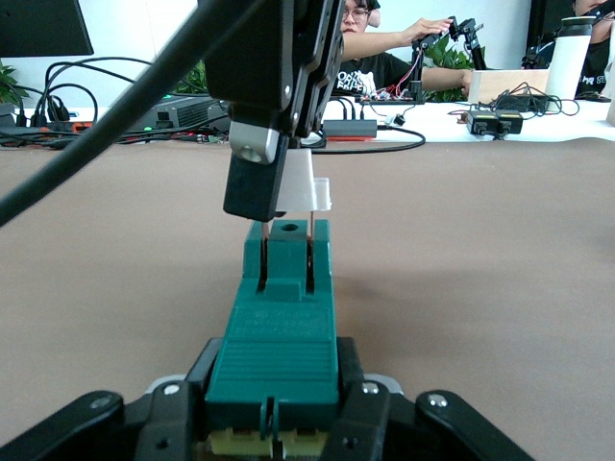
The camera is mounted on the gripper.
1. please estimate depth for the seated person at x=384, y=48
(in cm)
130.7 centimeters
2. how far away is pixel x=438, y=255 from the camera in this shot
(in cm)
26.2 centimeters
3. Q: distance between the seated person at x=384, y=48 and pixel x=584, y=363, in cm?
135.3 centimeters
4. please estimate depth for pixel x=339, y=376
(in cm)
13.3 centimeters
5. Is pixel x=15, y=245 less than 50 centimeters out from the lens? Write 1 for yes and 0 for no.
1
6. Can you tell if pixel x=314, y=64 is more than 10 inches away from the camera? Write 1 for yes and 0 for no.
0
